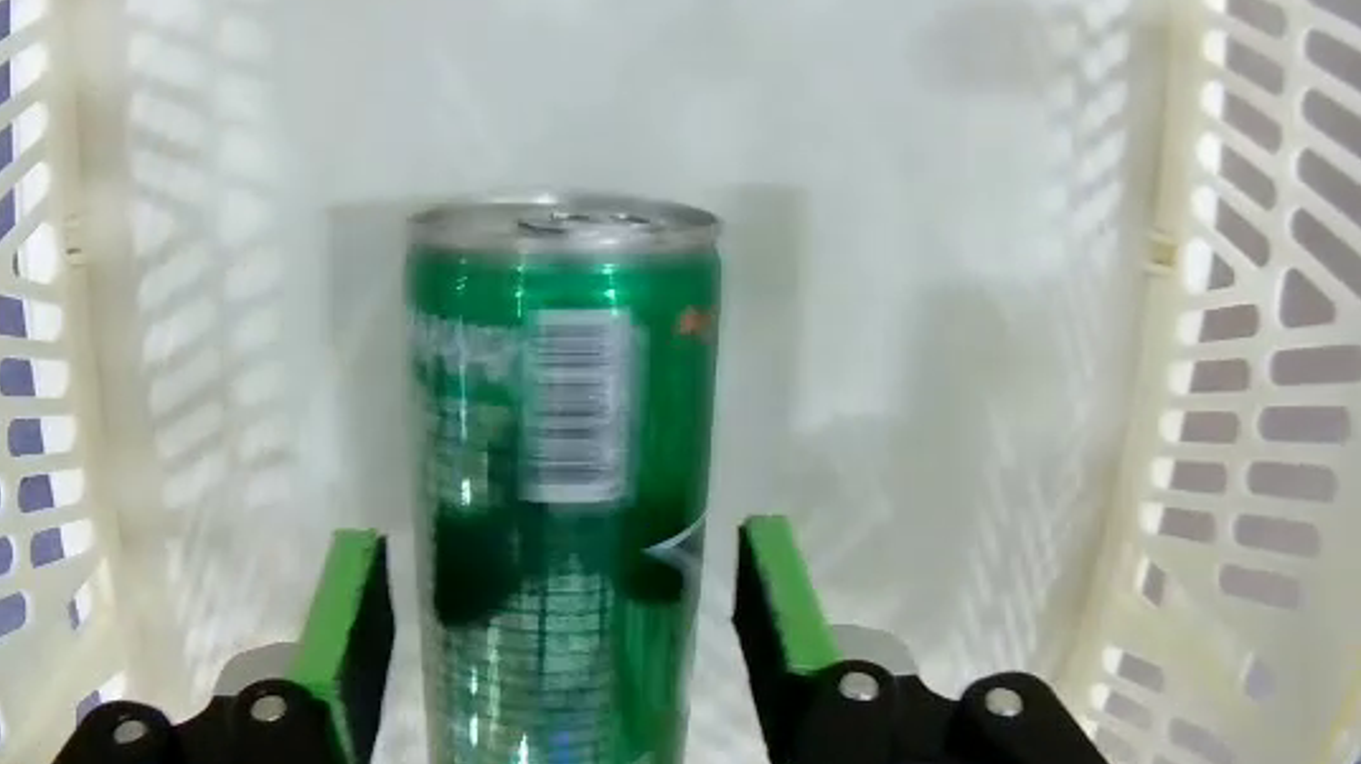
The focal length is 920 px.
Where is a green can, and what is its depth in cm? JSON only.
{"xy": [562, 508], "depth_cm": 12.7}
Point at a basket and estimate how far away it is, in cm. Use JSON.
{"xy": [1242, 204], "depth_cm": 15.1}
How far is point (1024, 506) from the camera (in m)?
0.196
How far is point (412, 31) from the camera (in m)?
0.165
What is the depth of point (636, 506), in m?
0.129
